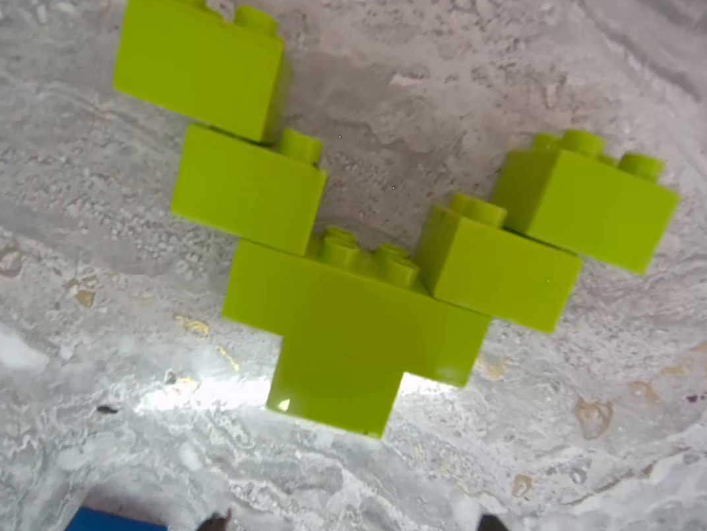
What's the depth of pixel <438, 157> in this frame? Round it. About 5 in.
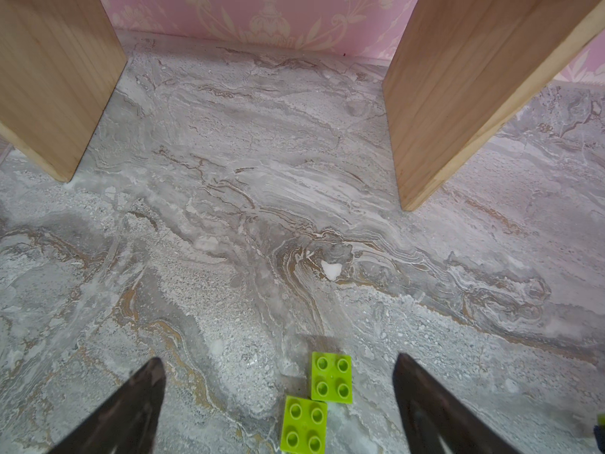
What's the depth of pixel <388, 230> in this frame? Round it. About 11 in.
